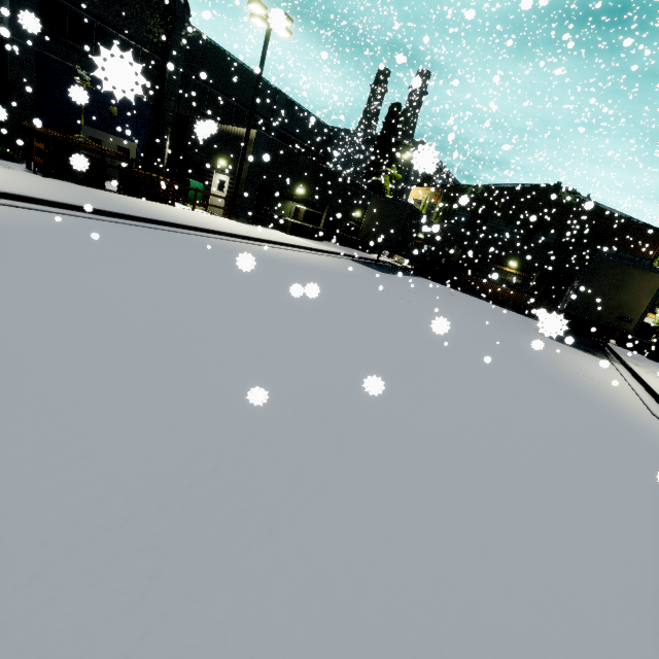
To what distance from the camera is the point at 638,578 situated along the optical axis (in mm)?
2943

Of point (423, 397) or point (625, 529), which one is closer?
point (625, 529)

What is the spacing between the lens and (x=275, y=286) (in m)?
8.79

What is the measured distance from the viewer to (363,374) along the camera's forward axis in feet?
17.2

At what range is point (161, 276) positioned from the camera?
670cm

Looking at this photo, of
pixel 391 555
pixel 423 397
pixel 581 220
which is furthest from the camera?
pixel 581 220

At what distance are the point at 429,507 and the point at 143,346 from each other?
11.9 feet

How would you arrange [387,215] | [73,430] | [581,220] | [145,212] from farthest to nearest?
[581,220] > [387,215] > [145,212] > [73,430]

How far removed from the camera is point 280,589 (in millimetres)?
1963

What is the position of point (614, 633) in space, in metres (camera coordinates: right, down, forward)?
(2.04, 2.18, 2.36)

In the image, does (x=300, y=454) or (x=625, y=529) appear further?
(x=625, y=529)

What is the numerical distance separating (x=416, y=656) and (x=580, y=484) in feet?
11.5

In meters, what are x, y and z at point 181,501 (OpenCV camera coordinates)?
(-1.03, 1.20, 2.29)

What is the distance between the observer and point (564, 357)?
40.1 feet

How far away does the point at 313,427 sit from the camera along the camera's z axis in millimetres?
3545

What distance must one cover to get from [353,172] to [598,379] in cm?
5234

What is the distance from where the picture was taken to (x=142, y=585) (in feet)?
5.83

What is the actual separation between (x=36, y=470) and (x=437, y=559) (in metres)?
2.88

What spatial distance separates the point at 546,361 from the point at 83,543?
1198 centimetres

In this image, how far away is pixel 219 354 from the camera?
4398mm

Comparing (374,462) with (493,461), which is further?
(493,461)

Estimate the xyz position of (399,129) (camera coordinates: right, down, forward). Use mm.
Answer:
(6902, -19887, 32719)

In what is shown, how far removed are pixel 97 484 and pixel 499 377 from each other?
24.5 ft
